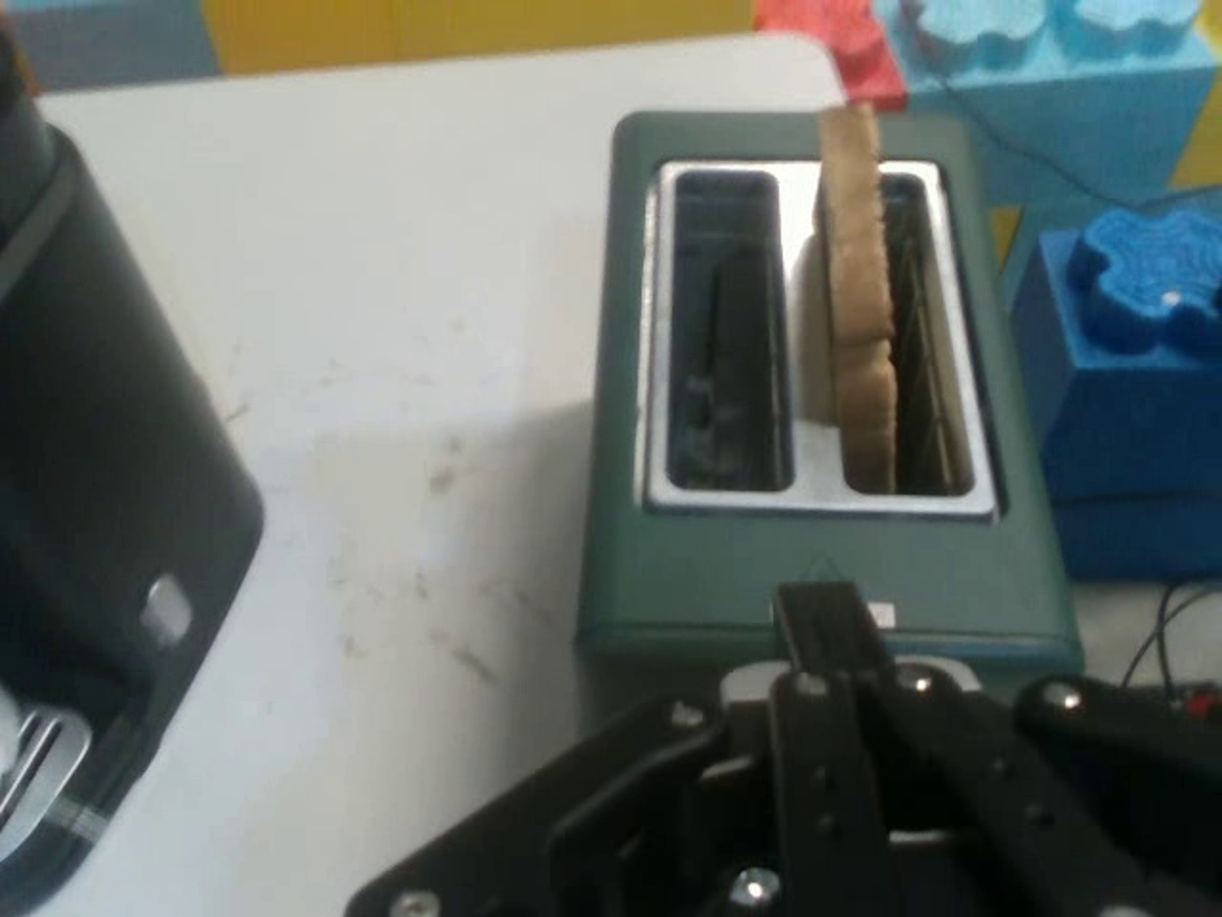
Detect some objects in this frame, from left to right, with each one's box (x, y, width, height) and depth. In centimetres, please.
1. black coffee machine: [0, 34, 262, 881]; 39.2 cm
2. blue toy block: [8, 0, 212, 90]; 89.3 cm
3. green toaster: [579, 113, 504, 592]; 41.6 cm
4. bread slice: [815, 105, 82, 388]; 30.4 cm
5. blue toy block: [874, 0, 344, 206]; 111.8 cm
6. blue toy block: [1012, 214, 210, 365]; 89.3 cm

